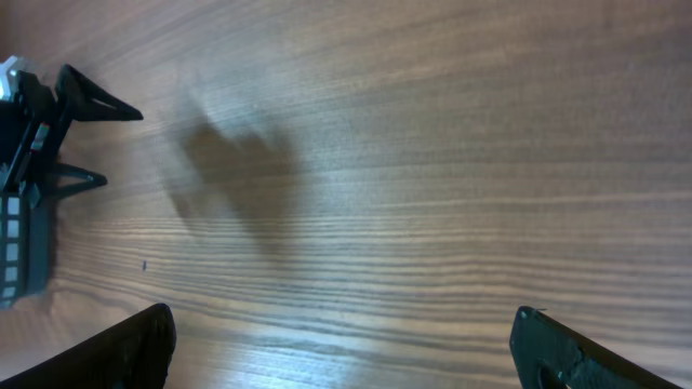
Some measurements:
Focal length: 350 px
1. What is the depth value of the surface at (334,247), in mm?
356
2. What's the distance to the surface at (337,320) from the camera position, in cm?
34.7
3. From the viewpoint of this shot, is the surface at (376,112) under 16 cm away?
no
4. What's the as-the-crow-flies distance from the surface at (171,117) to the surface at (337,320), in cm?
35.2
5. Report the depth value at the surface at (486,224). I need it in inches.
11.7
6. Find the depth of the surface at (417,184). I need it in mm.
325
